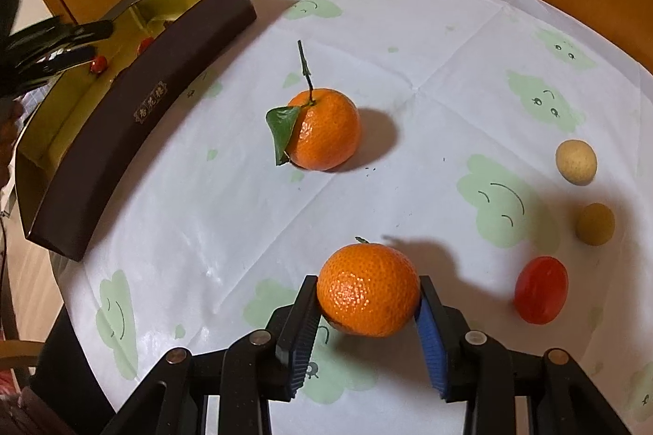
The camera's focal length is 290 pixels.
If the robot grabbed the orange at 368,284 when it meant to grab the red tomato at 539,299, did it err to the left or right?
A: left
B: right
A: left
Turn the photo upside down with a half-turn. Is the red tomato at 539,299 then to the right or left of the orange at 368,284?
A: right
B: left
B: left
